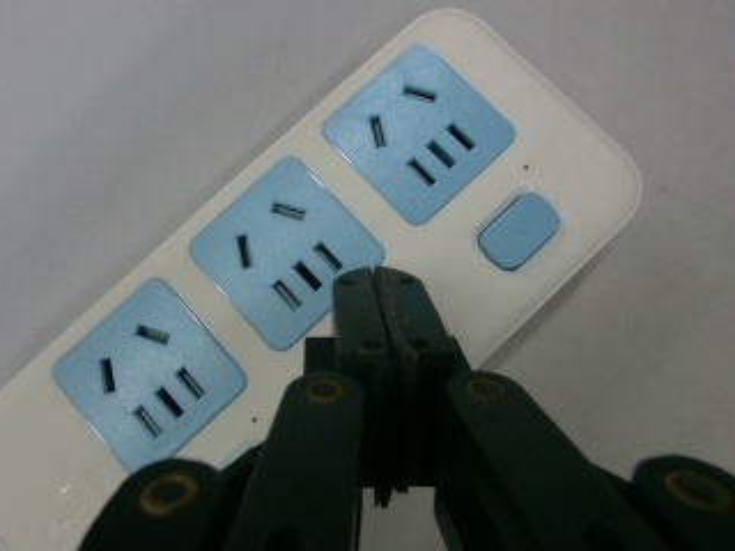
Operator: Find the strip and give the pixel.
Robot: (290,246)
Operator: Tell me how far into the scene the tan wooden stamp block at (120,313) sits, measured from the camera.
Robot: There isn't a tan wooden stamp block in this view.
